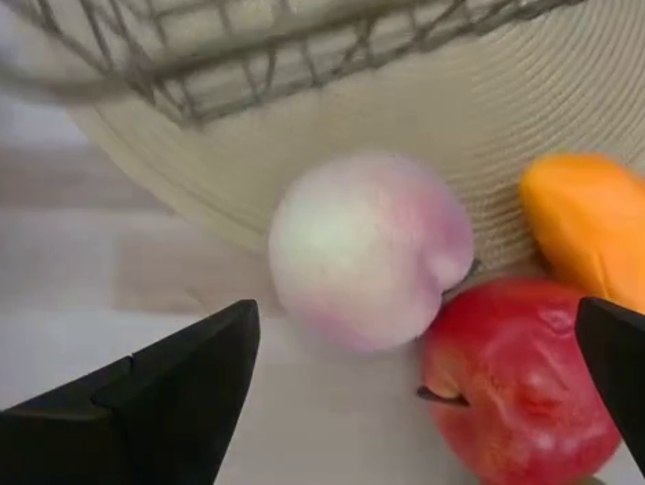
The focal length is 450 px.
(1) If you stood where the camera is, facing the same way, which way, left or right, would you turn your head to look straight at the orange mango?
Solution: Right.
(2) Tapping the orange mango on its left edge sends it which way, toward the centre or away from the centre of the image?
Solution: Away from the centre.
